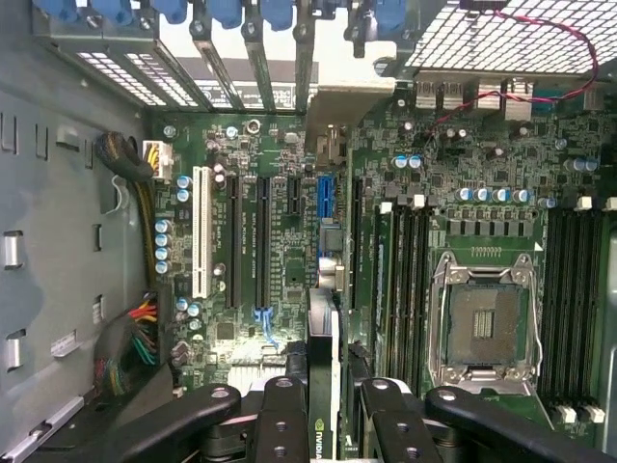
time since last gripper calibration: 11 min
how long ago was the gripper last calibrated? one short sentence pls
The gripper was last calibrated 11 minutes ago.

I'd like the distance from the camera to the motherboard at x=288, y=144. Roughly is fine.
258 mm

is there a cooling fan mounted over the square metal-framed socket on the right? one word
No

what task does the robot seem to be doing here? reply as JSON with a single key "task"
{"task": "inserting or removing a graphics card in a desktop computer"}

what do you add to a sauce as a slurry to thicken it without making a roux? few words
Cornstarch mixed with cold water

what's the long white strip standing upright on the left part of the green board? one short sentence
It's a white expansion card slot.

